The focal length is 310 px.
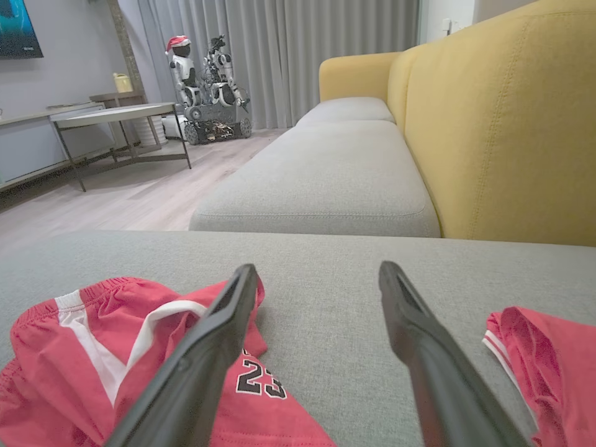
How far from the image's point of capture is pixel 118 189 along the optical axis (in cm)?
211.4

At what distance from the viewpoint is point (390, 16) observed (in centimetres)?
324.0

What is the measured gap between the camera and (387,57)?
2.619 meters

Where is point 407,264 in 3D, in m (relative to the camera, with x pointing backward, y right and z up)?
(-0.362, 0.133, -0.050)

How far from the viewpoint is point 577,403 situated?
15.4 cm

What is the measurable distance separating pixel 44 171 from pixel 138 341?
8.727 feet

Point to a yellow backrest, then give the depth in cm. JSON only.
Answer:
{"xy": [537, 124], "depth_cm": 43.5}

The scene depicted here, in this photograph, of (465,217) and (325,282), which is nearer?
(325,282)

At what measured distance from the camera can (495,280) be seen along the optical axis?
316 millimetres

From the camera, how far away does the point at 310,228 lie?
2.093ft

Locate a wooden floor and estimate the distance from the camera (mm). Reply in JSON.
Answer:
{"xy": [121, 198], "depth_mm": 1957}

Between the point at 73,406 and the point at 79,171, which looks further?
the point at 79,171

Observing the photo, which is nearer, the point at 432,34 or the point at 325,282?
the point at 325,282

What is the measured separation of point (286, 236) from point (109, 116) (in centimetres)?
209.5

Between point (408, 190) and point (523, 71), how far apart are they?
0.996ft

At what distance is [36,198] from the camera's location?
7.039 feet

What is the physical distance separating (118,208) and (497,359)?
197.5cm

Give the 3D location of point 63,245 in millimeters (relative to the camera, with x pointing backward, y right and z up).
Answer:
(-539, -407, -39)

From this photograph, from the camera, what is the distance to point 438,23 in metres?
2.230
